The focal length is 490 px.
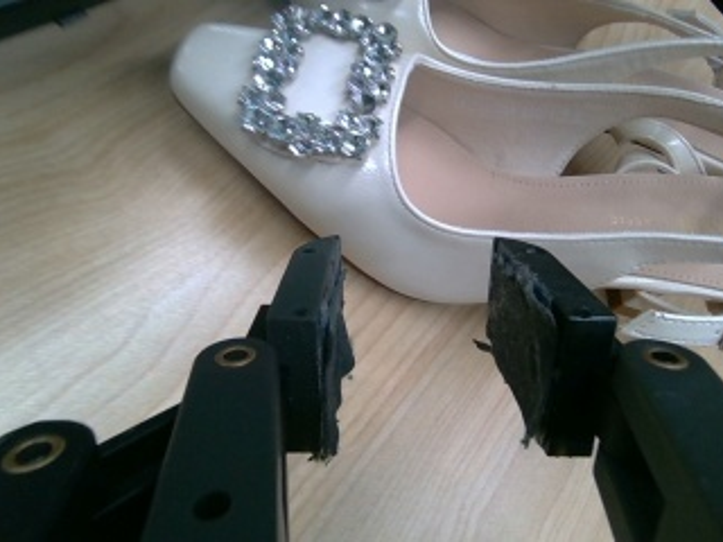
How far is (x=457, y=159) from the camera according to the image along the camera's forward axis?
0.633 feet

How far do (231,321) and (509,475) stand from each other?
109 millimetres

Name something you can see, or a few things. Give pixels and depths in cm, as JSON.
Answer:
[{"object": "rhinestone buckle", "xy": [319, 86], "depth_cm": 14.5}]

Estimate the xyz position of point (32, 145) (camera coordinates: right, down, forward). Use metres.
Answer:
(-0.099, -0.038, 0.147)

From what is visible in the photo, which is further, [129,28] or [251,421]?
[129,28]

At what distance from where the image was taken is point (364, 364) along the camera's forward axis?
0.538 feet

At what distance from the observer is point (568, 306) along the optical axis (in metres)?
0.074

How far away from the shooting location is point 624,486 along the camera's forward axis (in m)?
0.070

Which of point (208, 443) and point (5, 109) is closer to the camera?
point (208, 443)

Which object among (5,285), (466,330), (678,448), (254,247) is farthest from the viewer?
(466,330)

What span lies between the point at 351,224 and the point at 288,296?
0.249ft

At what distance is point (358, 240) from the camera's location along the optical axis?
0.510 feet

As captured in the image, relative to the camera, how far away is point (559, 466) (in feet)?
0.589

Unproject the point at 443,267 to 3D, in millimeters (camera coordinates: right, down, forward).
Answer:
(27, -1, 158)

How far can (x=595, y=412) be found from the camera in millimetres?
77

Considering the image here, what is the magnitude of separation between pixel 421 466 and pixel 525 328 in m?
0.091

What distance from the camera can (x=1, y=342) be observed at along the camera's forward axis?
0.127m

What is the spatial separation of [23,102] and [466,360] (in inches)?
6.63
